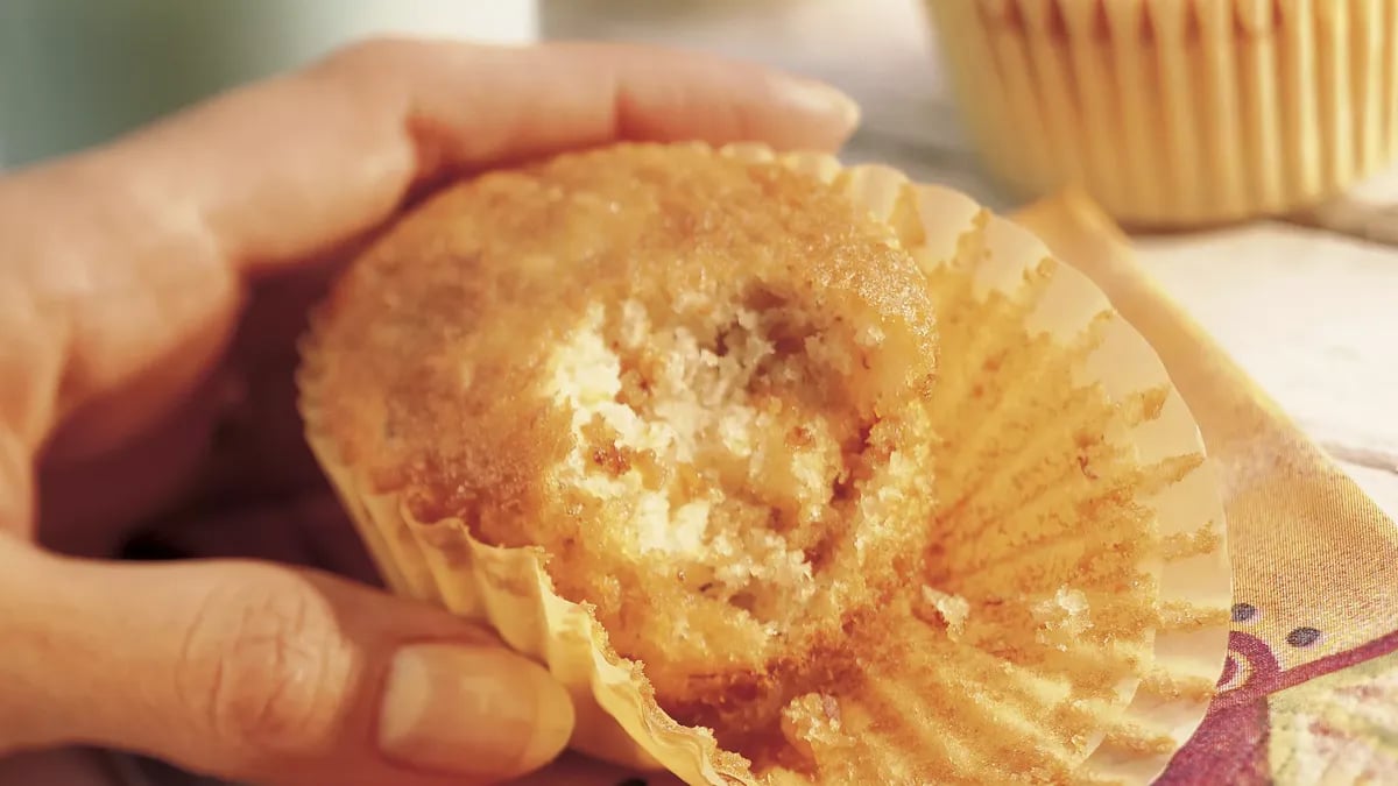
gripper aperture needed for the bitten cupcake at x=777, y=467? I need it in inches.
Around 2.5 inches
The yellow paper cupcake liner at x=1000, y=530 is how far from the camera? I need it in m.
Around 0.186 metres
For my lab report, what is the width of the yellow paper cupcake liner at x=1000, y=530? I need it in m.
Around 0.085 metres
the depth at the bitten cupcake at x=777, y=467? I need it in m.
Around 0.177 metres
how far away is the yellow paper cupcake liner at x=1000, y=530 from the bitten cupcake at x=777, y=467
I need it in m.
Around 0.027 metres
